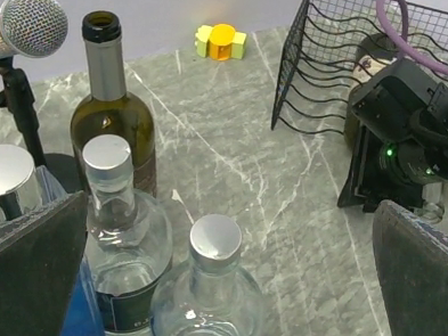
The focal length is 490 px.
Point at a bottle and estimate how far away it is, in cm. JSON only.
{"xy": [209, 298], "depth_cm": 34.2}
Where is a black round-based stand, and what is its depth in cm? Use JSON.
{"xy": [14, 99], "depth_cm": 47.9}
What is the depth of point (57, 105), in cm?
71.3
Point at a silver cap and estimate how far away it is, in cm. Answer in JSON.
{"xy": [216, 230], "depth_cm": 31.0}
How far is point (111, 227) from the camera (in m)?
0.391
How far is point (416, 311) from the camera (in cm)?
11.2
